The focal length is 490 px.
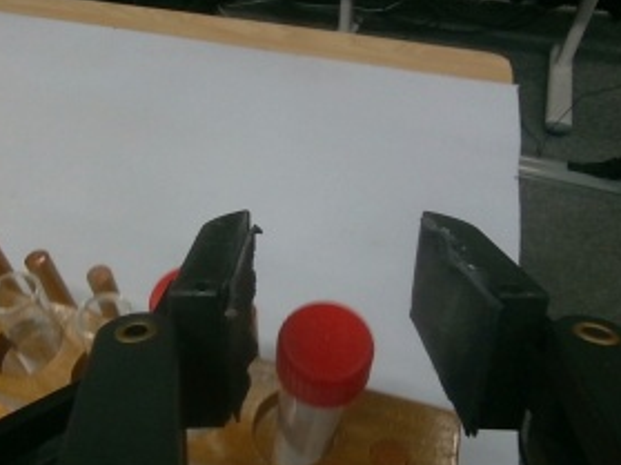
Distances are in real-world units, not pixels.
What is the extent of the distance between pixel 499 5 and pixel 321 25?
2.446 ft

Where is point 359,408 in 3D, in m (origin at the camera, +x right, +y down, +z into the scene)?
(0.014, 0.051, 0.140)

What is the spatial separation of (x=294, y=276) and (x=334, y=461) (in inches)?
6.09

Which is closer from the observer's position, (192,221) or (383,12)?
(192,221)

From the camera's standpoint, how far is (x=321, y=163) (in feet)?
1.139

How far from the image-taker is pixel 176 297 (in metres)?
0.072

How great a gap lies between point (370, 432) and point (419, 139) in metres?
0.273

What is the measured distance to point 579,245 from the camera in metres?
1.116

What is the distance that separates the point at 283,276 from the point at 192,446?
0.497ft

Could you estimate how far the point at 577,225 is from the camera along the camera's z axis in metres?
1.158

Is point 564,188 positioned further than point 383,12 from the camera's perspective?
No

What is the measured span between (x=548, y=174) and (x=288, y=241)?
1170 mm

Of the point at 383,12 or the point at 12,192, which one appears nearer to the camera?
the point at 12,192

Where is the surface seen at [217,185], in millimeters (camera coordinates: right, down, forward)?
(-65, -32, 330)

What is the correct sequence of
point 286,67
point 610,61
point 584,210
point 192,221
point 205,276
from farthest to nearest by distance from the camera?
point 610,61, point 584,210, point 286,67, point 192,221, point 205,276

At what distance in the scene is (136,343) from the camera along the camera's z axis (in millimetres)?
65

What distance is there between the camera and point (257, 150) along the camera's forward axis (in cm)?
35.7

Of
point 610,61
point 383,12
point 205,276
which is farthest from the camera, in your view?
point 383,12

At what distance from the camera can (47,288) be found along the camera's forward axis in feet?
0.643

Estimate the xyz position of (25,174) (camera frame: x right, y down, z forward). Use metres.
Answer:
(-0.204, -0.041, 0.335)

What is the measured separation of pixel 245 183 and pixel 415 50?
27.8cm

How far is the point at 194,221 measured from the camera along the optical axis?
1.006 feet

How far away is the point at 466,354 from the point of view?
8.2 centimetres
